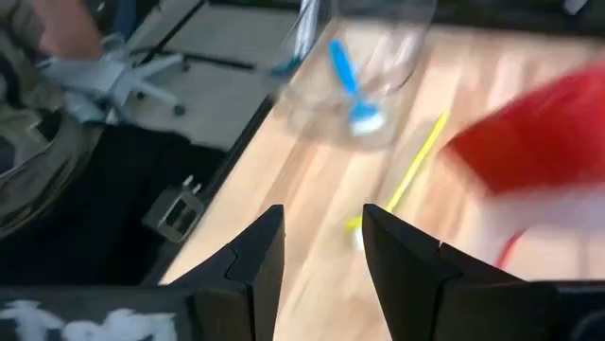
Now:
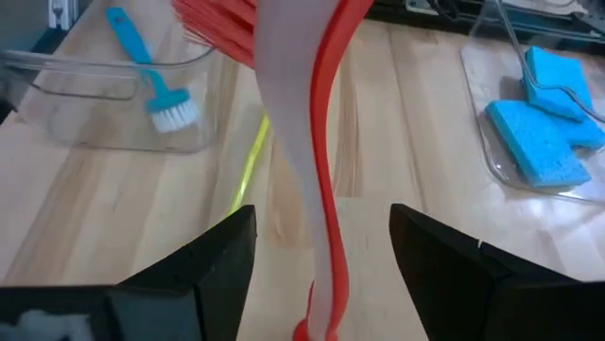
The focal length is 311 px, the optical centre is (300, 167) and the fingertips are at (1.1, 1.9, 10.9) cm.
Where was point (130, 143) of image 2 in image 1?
[333, 140]
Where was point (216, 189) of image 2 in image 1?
[385, 181]
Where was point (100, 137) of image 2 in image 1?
[315, 135]
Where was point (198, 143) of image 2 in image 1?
[378, 144]
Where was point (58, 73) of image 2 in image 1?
[293, 92]
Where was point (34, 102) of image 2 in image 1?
[283, 104]
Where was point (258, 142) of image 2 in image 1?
[421, 155]
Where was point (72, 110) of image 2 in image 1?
[301, 115]
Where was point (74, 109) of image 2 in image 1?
[302, 115]
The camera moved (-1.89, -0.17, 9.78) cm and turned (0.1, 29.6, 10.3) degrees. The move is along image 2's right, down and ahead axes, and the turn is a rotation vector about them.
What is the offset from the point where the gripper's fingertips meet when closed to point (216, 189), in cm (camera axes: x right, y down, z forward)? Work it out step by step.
Match in image 1: (385, 181)
Lens distortion: small
With the camera's turn undone = (385, 181) rotated by (-0.1, -29.6, -10.3) degrees = (223, 181)
Parallax in y = 181 - 189 = -8 px, too small to triangulate
Depth by eye ≈ 25.9 cm
Right of the camera = (x - centre x) · depth / focal length = (216 - 300) · 25.9 / 311 = -7.0 cm
Down from the camera = (y - centre y) · depth / focal length = (189 - 167) · 25.9 / 311 = 1.8 cm
Offset = (right, down, depth) - fingertips = (-7.0, 1.8, 25.9) - (1.1, 1.9, 10.9) = (-8.1, -0.1, 15.0) cm
Is that point where the fingertips would close? no
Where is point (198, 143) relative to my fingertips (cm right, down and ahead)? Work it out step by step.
Match in image 1: (378, 144)
Lens distortion: small
With the camera's turn undone = (378, 144) rotated by (-0.1, -29.6, -10.3) degrees = (209, 145)
Parallax in x = 209 - 198 = 11 px
Pixels from centre = 209 - 300 = -91 px
Depth = (focal length · move right - pixels from centre · move ahead) / parallax = (311 · (-1.89) - (-91) · 9.78) / 11 = (-587.79 - (-889.98)) / 11 = 302.19 / 11 = 27.5 cm
Right of the camera = (x - centre x) · depth / focal length = (198 - 300) · 27.5 / 311 = -9.0 cm
Down from the camera = (y - centre y) · depth / focal length = (143 - 167) · 27.5 / 311 = -2.1 cm
Offset = (right, down, depth) - fingertips = (-9.0, -2.1, 27.5) - (1.1, 1.9, 10.9) = (-10.1, -4.0, 16.6) cm
Is that point where the fingertips would close? no
